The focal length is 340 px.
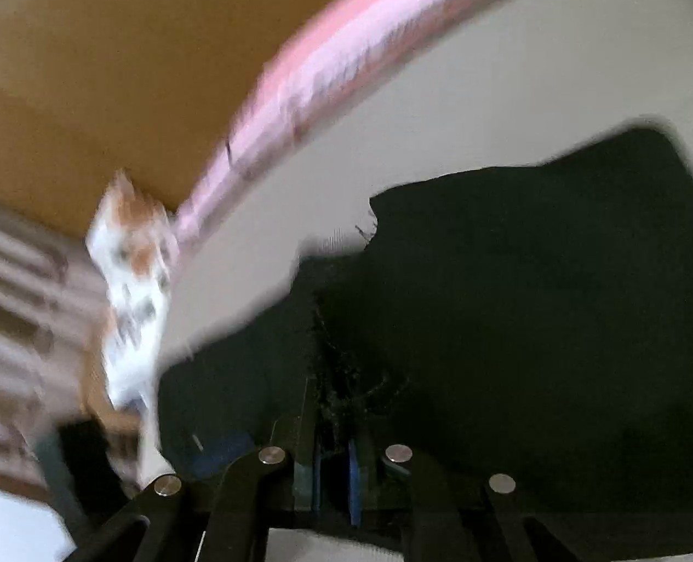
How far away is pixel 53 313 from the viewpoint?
86.0 centimetres

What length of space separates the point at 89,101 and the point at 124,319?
0.608 metres

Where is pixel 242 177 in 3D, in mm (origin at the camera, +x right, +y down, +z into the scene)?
(-173, -177, 533)

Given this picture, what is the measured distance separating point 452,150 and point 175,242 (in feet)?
2.065

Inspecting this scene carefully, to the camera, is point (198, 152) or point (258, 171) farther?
point (198, 152)

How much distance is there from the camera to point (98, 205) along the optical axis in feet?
2.677

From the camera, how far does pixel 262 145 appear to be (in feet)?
1.566

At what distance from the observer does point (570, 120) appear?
16.8cm

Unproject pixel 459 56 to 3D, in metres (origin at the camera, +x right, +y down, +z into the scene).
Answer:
(0.118, -0.231, 0.277)

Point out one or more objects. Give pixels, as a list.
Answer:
- pants [553, 314]

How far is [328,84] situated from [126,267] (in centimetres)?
83.9

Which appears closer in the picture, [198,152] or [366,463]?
[366,463]

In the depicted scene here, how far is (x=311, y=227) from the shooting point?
0.340 m

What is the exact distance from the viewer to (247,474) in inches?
2.54

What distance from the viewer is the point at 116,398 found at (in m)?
0.803

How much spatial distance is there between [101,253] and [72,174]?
28.2cm

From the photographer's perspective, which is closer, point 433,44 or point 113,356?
point 433,44

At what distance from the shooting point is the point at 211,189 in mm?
555
